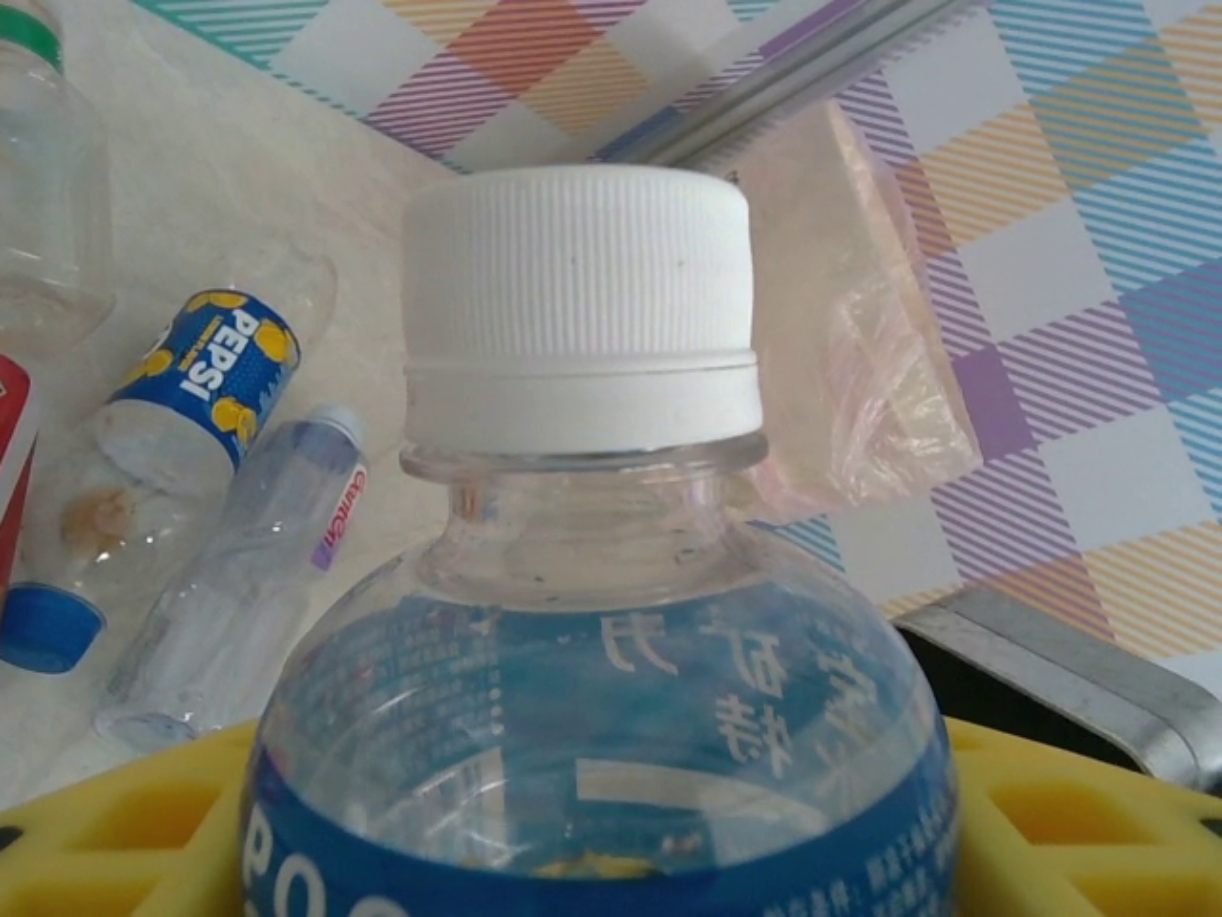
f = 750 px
(1) Scanning the photo from its left edge to its right, does the centre come after or before the Pepsi bottle seen at (x=193, y=373)?
Solution: after
(2) Drawing a vertical line through the Pepsi bottle seen at (x=193, y=373), how many of the white cap seen at (x=577, y=308) and the Pepsi bottle seen at (x=193, y=373) lie strictly to its left in the picture: none or one?
Solution: none
